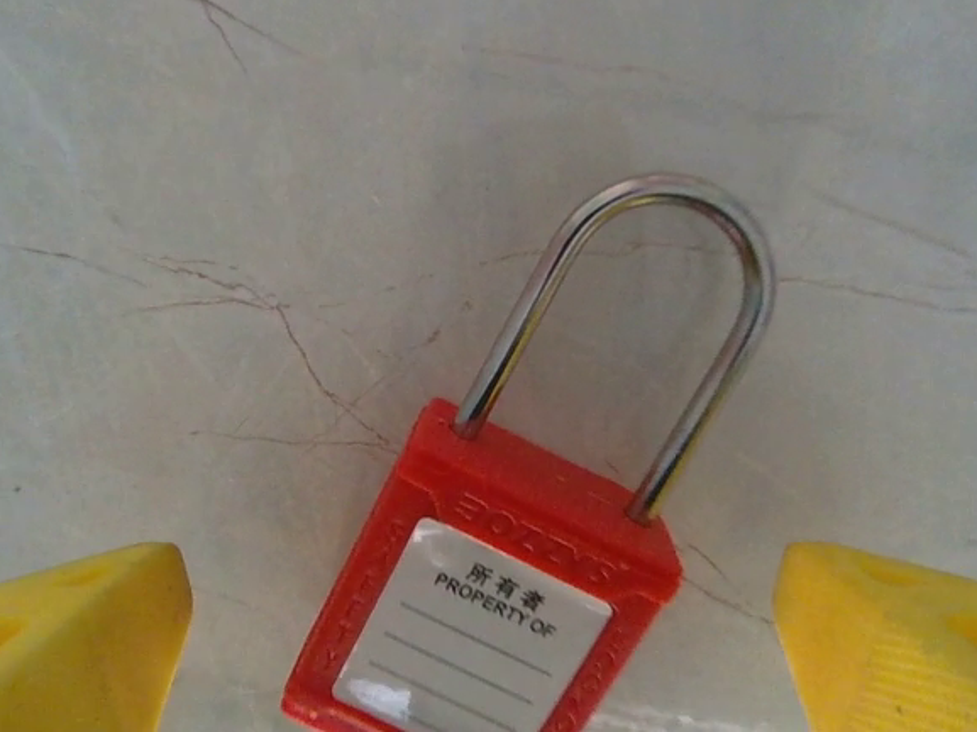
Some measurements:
If the picture were gradually cropped from its right side, which of the padlock or the steel shackle would survive longer? Format: JSON
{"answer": "the padlock"}

Which way, leftward or rightward in the camera's view, must the padlock be slid to knock into the steel shackle? Format: JSON
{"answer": "rightward"}

